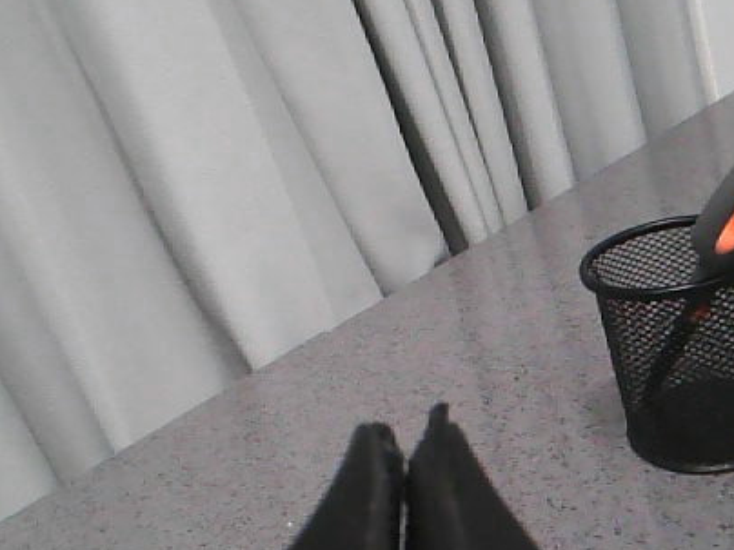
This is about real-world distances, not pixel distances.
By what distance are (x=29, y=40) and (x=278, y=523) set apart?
0.334m

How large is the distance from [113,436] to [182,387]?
0.056 meters

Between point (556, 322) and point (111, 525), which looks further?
point (556, 322)

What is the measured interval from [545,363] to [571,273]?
133 mm

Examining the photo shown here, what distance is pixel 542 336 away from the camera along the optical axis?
0.589 m

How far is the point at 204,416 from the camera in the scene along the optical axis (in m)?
0.630

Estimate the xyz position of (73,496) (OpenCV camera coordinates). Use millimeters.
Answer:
(-183, 138, 580)

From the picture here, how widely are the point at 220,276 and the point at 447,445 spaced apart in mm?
570

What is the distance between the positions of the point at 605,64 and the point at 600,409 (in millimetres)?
508

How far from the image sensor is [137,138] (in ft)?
2.056

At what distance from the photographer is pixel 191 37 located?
615 millimetres

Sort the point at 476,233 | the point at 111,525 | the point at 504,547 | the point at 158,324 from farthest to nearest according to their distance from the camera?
the point at 476,233 > the point at 158,324 > the point at 111,525 > the point at 504,547

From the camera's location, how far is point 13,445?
0.582m

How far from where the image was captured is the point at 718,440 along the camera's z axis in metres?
0.407

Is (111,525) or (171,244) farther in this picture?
(171,244)

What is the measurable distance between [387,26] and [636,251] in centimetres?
36.9

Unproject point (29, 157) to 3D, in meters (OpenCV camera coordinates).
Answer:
(-0.207, -0.073, 0.562)

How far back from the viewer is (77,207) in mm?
588

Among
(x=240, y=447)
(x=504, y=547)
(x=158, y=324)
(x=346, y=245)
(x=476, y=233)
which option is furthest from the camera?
(x=476, y=233)

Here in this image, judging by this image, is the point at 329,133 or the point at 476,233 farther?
the point at 476,233

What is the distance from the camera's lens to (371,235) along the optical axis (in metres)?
0.774

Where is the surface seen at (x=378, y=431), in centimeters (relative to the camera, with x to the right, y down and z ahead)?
(0.2, 1.9, 11.2)

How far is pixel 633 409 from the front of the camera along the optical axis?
0.434 meters
